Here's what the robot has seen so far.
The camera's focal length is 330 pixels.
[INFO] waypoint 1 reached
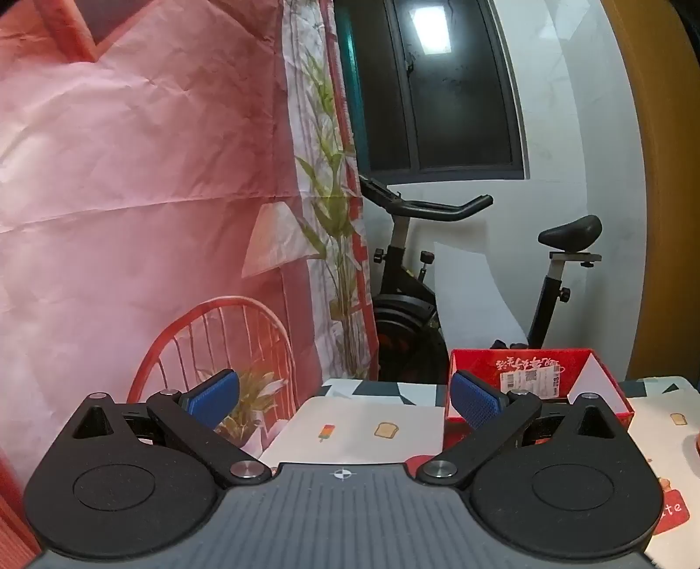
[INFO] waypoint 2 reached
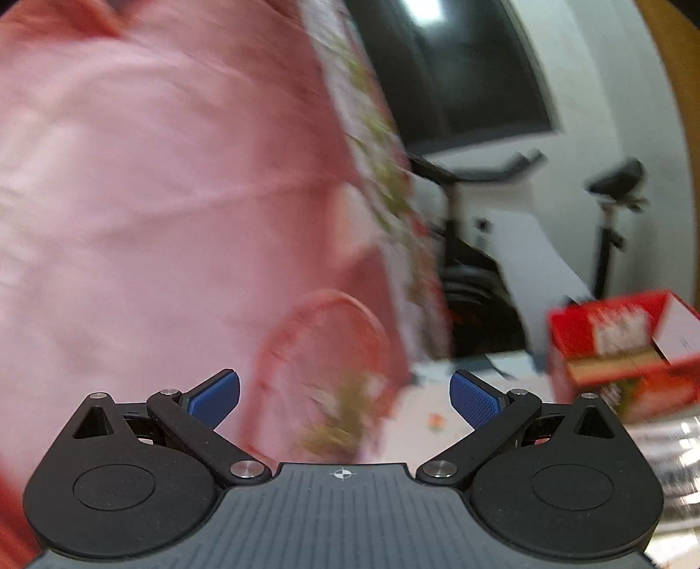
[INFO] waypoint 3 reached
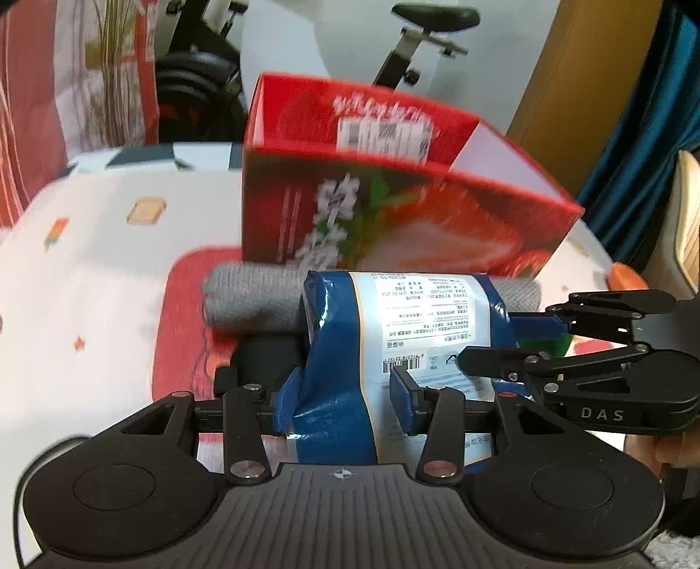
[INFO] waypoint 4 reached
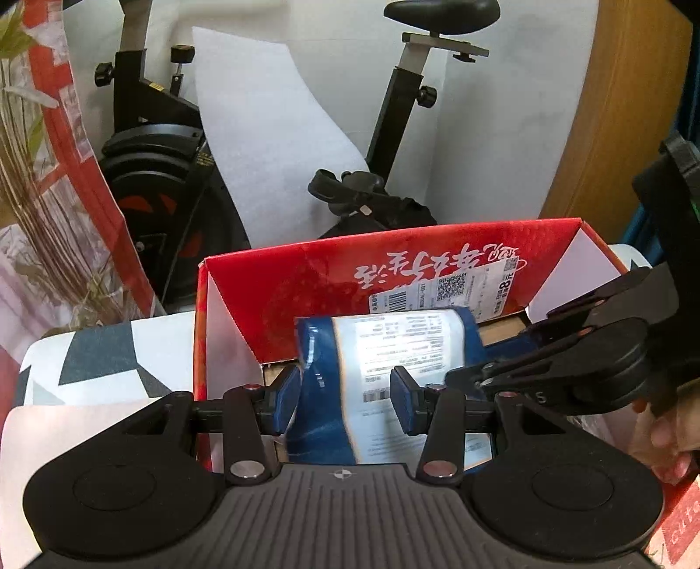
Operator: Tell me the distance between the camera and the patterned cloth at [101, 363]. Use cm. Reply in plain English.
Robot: It's 26.4 cm away.
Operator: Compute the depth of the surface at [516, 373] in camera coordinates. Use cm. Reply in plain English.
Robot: Looks like 13.9 cm.
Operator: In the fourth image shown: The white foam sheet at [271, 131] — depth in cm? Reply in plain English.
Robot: It's 61.8 cm away.
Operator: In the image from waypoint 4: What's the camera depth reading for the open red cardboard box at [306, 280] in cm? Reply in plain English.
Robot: I'd estimate 20.3 cm.
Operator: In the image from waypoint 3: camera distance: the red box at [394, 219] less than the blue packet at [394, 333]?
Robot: nope
